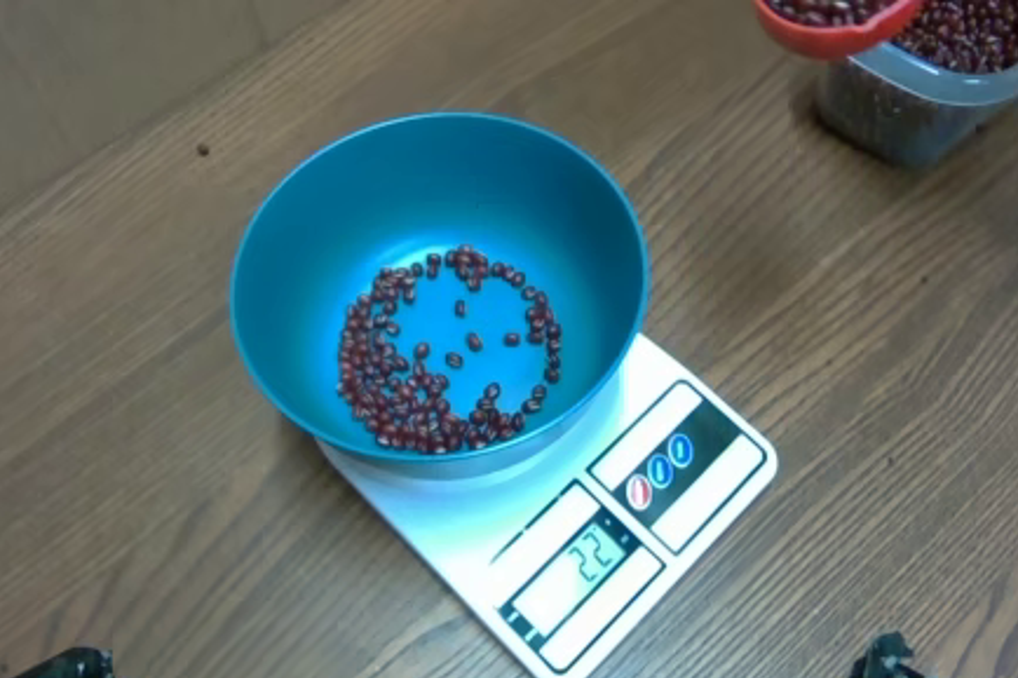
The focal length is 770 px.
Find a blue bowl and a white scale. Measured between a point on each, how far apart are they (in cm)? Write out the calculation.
Blue bowl: pixel (432, 184), depth ≈ 35.8 cm
White scale: pixel (578, 529), depth ≈ 33.8 cm
Difference across the image ≈ 17.2 cm
Depth difference = 35.8 − 33.8 = 2.0 cm
Distance = √(difference across the image² + depth difference²) = √(17.2² + 2.0²) = 17.3 cm
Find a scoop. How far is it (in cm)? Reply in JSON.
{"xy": [824, 43], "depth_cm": 27.3}
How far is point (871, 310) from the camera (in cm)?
40.0
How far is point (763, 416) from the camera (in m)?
0.38
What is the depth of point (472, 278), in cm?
37.1
